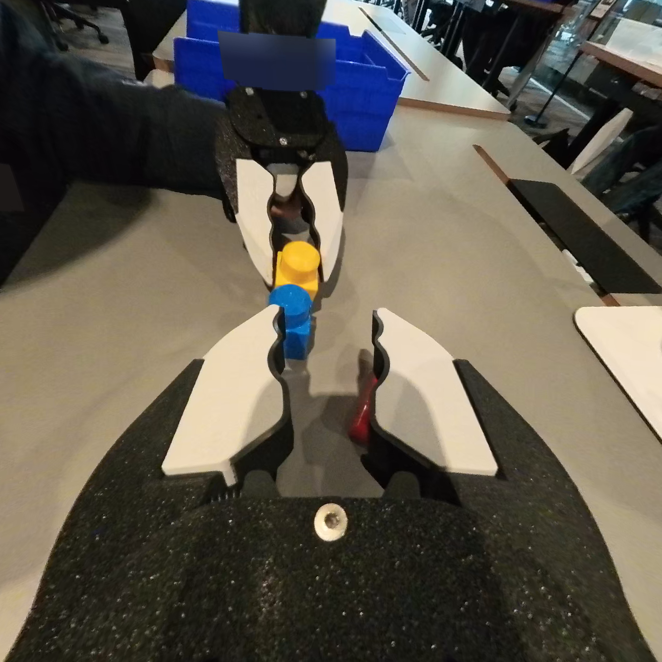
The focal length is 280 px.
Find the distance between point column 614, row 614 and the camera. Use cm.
4.2
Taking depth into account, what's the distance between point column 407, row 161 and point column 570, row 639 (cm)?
52.7
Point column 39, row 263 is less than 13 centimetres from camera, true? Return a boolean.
False
